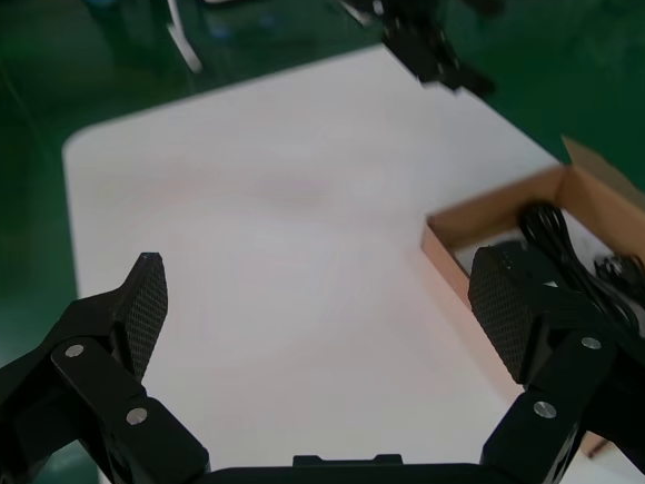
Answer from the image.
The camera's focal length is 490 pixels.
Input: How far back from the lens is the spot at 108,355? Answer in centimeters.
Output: 9
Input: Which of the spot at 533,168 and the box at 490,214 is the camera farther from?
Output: spot at 533,168
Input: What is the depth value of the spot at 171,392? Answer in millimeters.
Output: 454
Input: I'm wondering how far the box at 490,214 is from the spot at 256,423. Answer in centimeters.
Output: 34
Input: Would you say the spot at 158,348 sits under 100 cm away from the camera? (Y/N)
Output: Y
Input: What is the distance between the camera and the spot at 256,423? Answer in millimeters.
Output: 435
